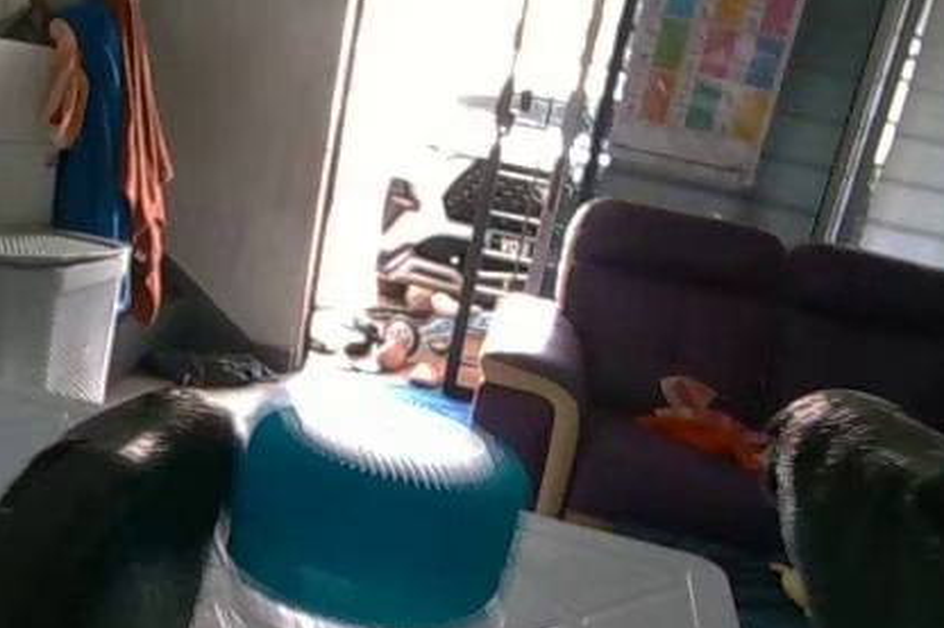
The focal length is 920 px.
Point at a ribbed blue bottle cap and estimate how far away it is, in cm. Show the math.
Pixel: (377, 506)
Opposite edges: (239, 468), (506, 557)
Size in the image = √((506 - 239)² + (557 - 468)²) = 281 px
Physical size ≈ 3.1 cm
Depth = focal length × physical size / size in the image = 920 × 3.1 / 281 = 10.1 cm
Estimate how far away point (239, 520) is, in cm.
9.6
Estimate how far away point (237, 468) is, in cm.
9.6
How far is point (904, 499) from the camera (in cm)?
7.4
